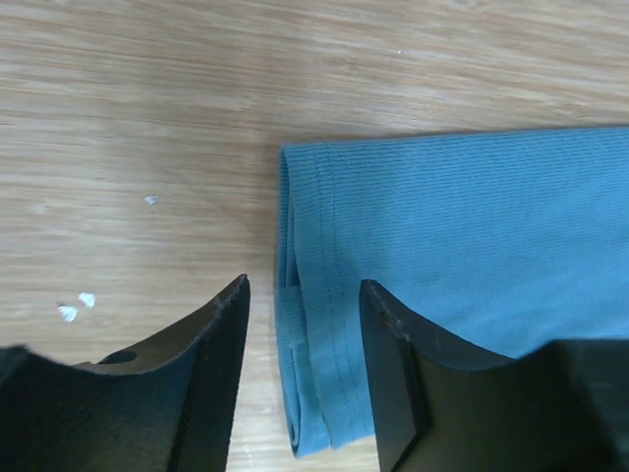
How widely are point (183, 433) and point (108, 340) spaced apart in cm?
11.8

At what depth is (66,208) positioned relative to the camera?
5.77 inches

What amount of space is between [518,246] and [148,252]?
0.530 feet

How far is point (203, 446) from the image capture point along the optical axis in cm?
8.5

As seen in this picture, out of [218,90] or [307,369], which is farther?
[307,369]

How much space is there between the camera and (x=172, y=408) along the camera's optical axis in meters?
0.065

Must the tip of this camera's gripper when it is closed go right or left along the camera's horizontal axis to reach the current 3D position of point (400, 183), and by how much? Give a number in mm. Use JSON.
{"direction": "right", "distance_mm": 38}

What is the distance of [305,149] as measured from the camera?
5.68 inches

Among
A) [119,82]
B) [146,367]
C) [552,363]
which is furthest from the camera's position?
[119,82]

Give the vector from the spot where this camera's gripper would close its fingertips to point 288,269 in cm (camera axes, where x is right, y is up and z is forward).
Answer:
(-0.8, 0.5, 1.0)

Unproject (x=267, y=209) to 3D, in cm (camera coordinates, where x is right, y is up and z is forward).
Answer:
(-2.0, 1.2, 15.9)

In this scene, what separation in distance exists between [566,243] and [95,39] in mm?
210

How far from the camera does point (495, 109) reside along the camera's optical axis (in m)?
0.159

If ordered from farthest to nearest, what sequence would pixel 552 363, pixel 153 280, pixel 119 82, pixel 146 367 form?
pixel 153 280
pixel 119 82
pixel 146 367
pixel 552 363

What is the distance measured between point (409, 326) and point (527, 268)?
0.375 ft

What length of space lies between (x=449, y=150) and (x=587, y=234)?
0.083 m

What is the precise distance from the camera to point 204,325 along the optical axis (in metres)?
0.096

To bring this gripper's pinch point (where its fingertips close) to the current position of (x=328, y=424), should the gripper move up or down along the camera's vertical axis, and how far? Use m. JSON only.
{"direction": "down", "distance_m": 0.067}

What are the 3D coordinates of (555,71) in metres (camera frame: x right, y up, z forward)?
(0.099, 0.069, 0.158)

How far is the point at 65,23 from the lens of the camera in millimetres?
127

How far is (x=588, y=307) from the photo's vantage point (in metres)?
0.192

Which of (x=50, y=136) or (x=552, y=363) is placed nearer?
(x=552, y=363)

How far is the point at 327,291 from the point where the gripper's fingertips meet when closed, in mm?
15

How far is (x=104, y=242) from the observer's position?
0.153 m

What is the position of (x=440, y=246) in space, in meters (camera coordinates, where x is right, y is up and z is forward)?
(0.055, -0.004, 0.168)

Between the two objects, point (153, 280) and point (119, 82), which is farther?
point (153, 280)
